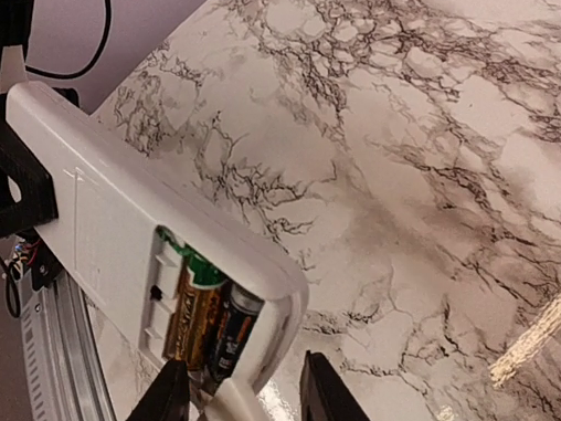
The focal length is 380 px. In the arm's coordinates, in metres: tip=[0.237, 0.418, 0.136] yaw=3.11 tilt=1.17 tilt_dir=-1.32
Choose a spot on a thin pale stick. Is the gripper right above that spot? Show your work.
Thin pale stick: at (543, 323)
Going straight down, the gripper lands at: (245, 372)
Error right in the image ≈ 0.102 m
Error up in the image ≈ 0.010 m
Image right, in the arm's axes = (cos(yaw), sin(yaw)) = (cos(3.11), sin(3.11)) = (-1.000, 0.032)
Image up, in the arm's axes = (-sin(yaw), cos(yaw)) = (-0.032, -1.000)
Move = error right × image right + error up × image up = 0.102 × (-1.000, 0.032) + 0.010 × (-0.032, -1.000) = (-0.102, -0.007) m
Target = tip + move = (0.237, 0.418) + (-0.102, -0.007) = (0.135, 0.411) m
Length of the move = √((-0.102)² + (-0.007)²) = 0.102 m
Lined up (within 0.02 m)? 0.102 ≥ 0.02, so no
